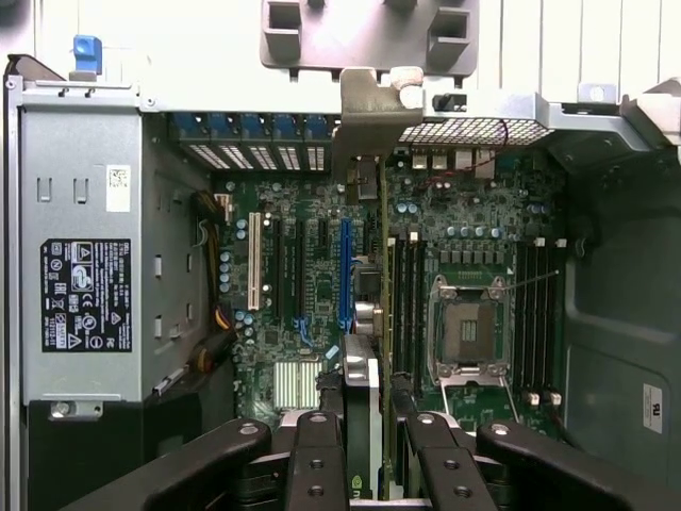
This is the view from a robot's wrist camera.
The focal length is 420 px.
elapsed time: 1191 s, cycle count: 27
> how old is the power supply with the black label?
Can't tell its age from this photo.
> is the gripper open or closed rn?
Closed on a card
> What's the distance from my viewpoint to the motherboard located at [320, 267]? Tell me briefly.
About 38 centimeters.
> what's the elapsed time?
1191 s
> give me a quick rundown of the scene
A wrist camera looks down into an open desktop computer case with a green circuit board inside. There's a metal box with a black label on the left, and expansion slots and memory slots on the board. The gripper reaches in from the bottom edge, holding a card seen edge-on.
